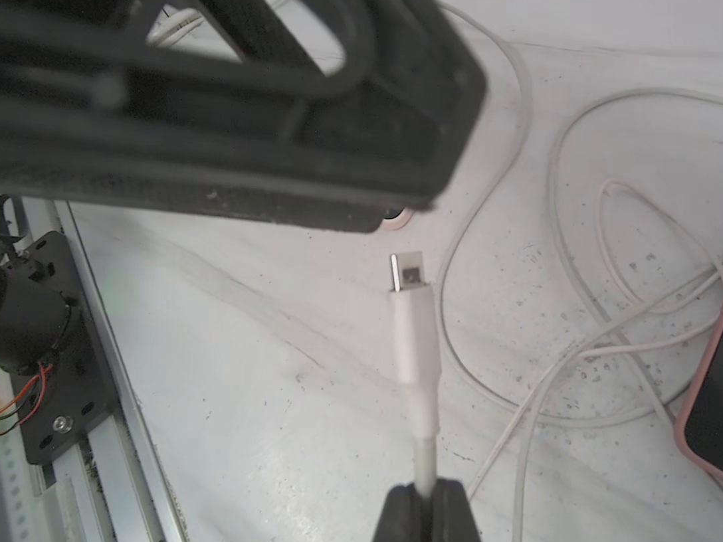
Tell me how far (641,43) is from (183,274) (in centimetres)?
44.0

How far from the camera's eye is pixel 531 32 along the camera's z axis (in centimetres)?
39.8

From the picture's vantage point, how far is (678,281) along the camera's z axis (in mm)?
266

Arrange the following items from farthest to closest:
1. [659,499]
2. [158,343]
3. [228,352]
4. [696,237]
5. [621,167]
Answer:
[158,343], [228,352], [621,167], [696,237], [659,499]

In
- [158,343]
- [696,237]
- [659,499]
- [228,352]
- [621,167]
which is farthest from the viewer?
[158,343]

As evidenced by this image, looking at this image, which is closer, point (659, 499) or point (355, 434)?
point (659, 499)

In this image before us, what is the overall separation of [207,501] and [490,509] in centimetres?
18.6

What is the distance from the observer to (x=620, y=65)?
1.148ft

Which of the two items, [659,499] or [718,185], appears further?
[718,185]

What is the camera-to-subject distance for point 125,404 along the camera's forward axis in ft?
1.224

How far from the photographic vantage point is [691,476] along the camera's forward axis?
0.740 feet

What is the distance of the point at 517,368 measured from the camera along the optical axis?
28.1cm

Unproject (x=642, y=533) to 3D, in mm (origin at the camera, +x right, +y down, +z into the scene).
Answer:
(152, 132, 225)

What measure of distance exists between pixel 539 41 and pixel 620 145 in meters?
0.134

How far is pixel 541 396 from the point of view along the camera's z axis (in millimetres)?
260

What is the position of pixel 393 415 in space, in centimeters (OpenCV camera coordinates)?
(2.3, 8.8, 29.8)

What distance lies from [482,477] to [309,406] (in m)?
0.125

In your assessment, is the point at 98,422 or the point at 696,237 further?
the point at 98,422

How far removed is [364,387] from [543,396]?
0.391ft

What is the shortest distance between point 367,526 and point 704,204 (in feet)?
0.981

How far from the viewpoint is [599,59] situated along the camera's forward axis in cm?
36.0

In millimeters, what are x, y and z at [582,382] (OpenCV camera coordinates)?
(139, 65, 264)

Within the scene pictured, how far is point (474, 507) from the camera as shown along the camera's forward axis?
0.260m
